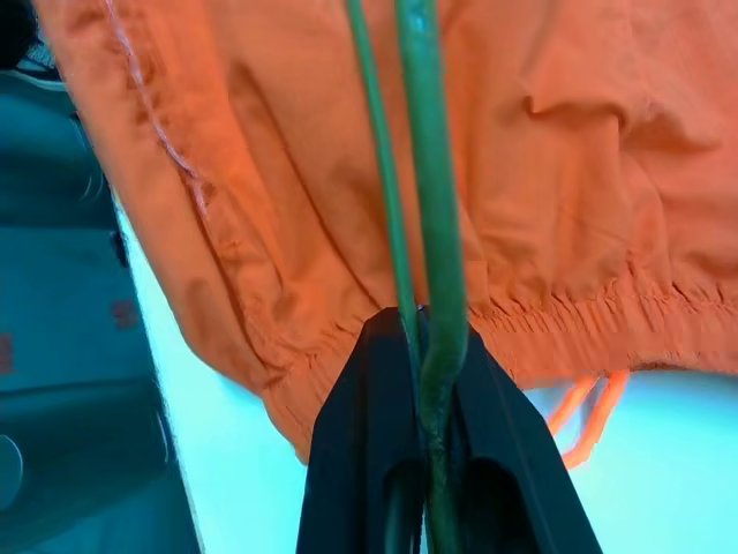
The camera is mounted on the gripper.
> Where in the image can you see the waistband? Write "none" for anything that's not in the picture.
x=575, y=323
